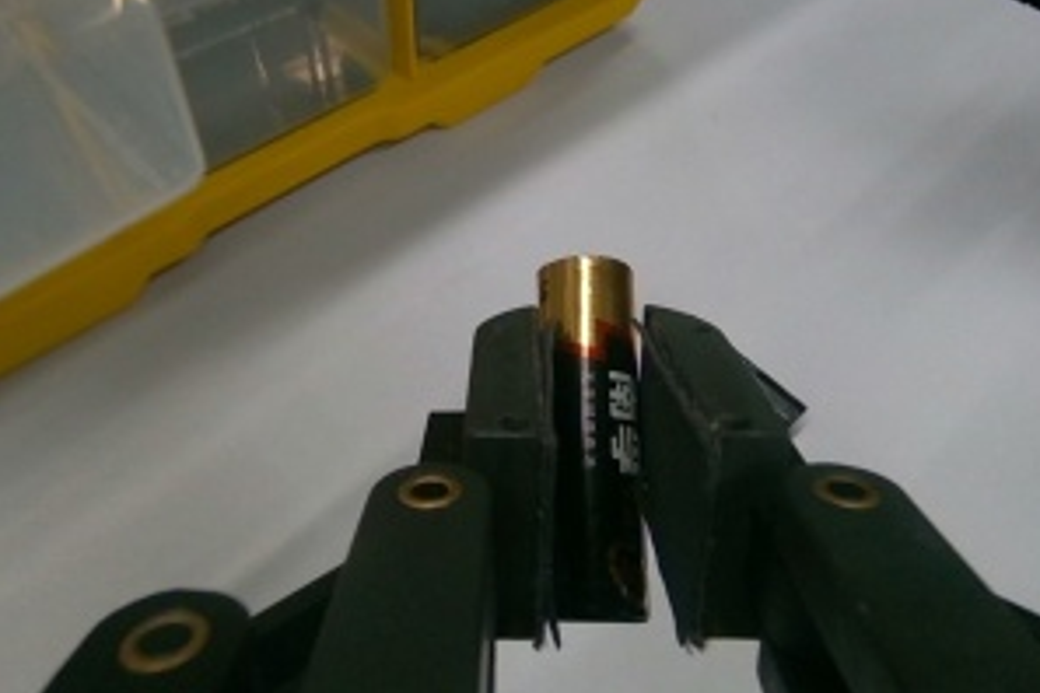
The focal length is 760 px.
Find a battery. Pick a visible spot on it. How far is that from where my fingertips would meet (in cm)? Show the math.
Where the fingertips would meet: pixel (580, 372), depth ≈ 11.2 cm
Battery: pixel (586, 285), depth ≈ 9.4 cm
Forward = object depth − fingertip depth = 9.4 − 11.2 = -1.8 cm
Right of the fingertips ≈ -0.1 cm
Down from the fingertips ≈ -1.2 cm
Straight-line distance = √(forward² + right² + down²) = √((-1.8)² + (-0.1)² + (-1.2)²) = 2.2 cm
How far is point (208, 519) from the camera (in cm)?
21.8
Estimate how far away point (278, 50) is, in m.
0.26
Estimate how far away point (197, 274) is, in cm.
26.8
